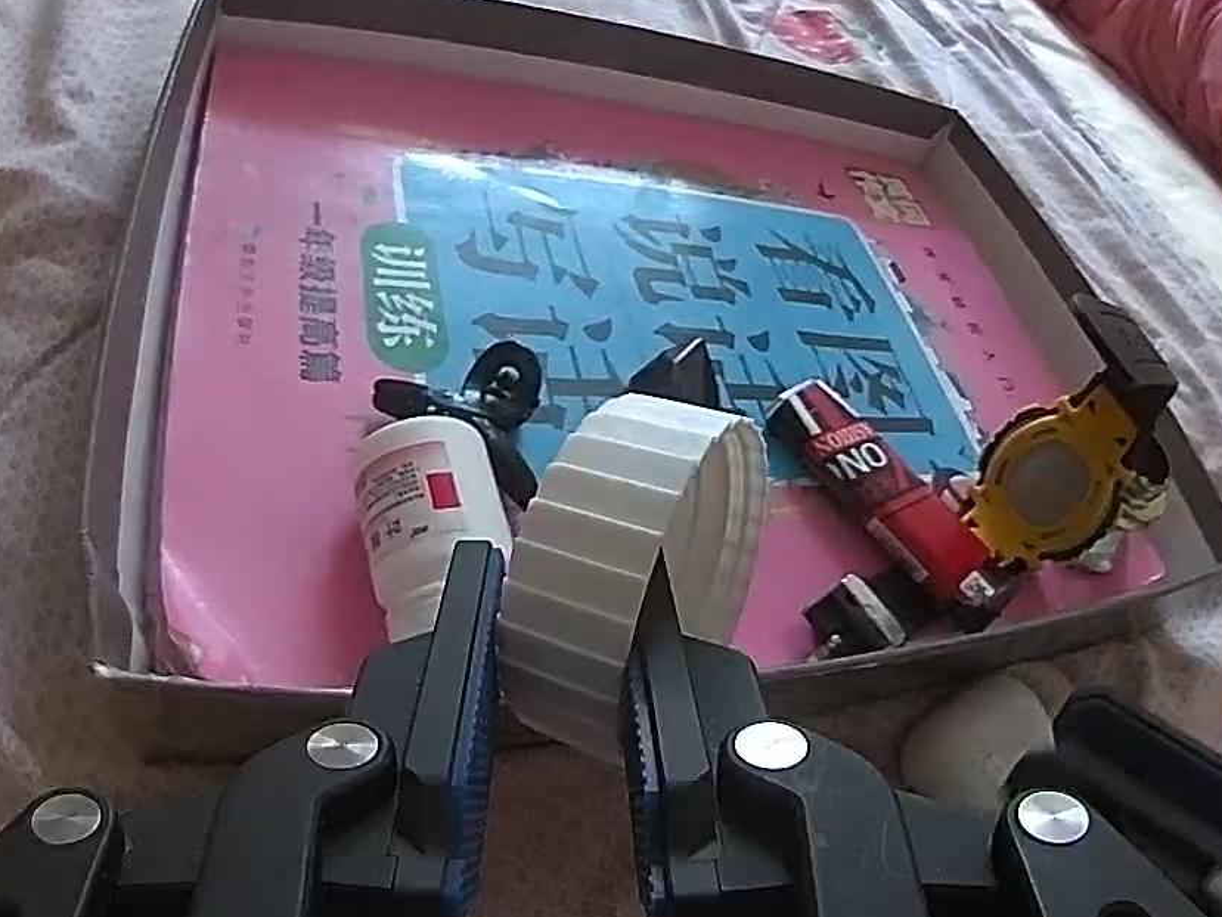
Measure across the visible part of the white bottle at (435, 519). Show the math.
True size ≈ 2.6 cm
Endpoints: (363, 539), (502, 502)
Apparent size = √((502 - 363)² + (539 - 502)²) = 144 px
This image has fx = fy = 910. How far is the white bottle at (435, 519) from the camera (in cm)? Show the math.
Depth = focal length × true size / apparent size = 910 × 2.6 / 144 = 16.4 cm
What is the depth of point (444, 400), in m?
0.189
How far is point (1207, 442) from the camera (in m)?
0.325
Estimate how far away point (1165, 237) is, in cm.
45.4
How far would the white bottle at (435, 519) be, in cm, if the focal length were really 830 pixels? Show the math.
Depth = focal length × true size / apparent size = 830 × 2.6 / 144 = 15.0 cm
